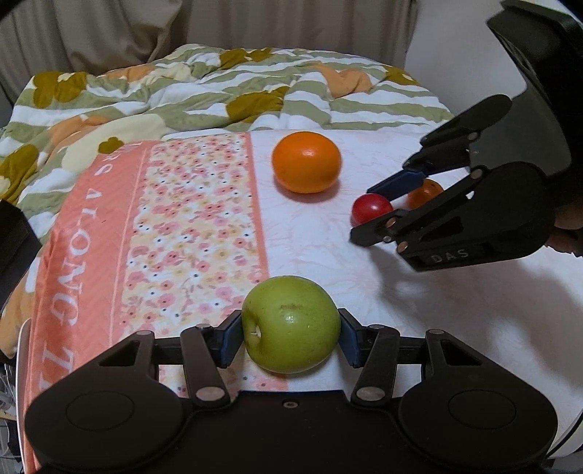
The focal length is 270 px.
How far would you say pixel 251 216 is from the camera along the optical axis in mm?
212

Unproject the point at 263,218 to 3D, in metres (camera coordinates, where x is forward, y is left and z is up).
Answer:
(0.211, 0.021, 0.028)

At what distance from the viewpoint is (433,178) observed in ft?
0.851

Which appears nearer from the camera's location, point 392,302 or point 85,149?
point 392,302

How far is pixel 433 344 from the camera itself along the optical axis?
86 mm

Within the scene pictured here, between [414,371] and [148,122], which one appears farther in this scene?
[148,122]

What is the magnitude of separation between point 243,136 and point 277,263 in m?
0.158

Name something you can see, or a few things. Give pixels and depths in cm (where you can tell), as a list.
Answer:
- large round orange [306,161]: 20.0 cm
- round green apple [290,323]: 11.8 cm
- small orange mandarin [425,193]
- red fruit [372,209]: 19.4 cm
- cloth [190,226]: 20.2 cm

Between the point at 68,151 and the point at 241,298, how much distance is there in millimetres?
650

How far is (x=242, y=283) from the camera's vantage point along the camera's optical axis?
18.0cm

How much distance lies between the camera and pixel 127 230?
19.5 centimetres

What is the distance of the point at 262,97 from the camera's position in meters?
0.618

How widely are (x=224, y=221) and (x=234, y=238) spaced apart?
0.018 metres

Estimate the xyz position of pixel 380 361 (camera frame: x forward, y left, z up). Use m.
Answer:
(0.079, -0.029, -0.034)

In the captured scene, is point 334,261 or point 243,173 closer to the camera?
point 334,261

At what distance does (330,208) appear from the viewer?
0.728ft

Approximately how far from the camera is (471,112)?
0.458ft

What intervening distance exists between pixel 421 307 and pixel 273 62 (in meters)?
1.002
